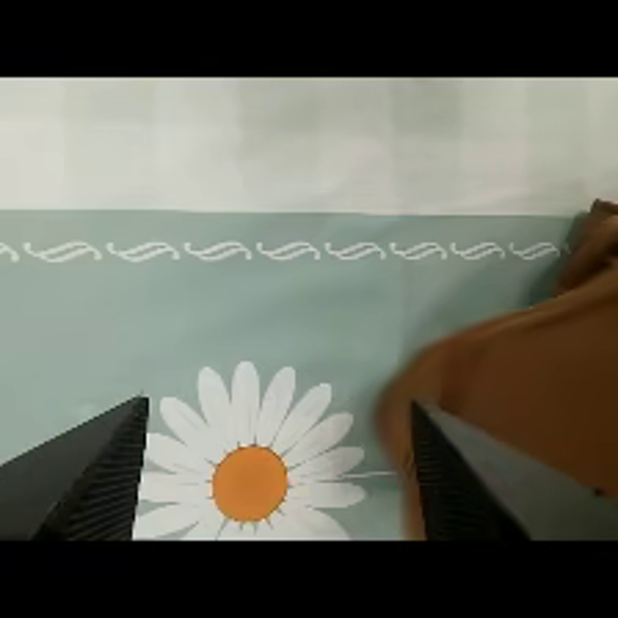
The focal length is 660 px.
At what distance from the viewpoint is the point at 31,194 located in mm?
291

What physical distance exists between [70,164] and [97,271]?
0.05 metres

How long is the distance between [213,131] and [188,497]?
6.84 inches

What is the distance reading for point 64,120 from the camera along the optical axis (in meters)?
0.29

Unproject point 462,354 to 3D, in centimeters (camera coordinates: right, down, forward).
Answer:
(9.2, 1.9, 35.2)

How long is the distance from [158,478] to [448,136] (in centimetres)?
22.6

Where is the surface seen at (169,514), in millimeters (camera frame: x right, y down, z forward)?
(-56, 92, 312)

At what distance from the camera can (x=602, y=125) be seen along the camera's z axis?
371mm

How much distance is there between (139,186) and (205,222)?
3.4 centimetres

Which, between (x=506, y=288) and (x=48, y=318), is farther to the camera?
(x=506, y=288)

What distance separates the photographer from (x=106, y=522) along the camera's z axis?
9.9cm

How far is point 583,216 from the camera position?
371 millimetres

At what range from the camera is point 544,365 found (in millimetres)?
358

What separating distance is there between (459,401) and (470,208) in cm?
10.3

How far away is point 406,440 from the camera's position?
34.4 cm

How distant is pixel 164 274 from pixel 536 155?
0.693ft

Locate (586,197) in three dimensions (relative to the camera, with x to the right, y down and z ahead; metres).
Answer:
(0.167, -0.069, 0.371)

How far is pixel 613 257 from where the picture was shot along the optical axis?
35.4 centimetres

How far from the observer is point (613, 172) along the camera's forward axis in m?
0.38
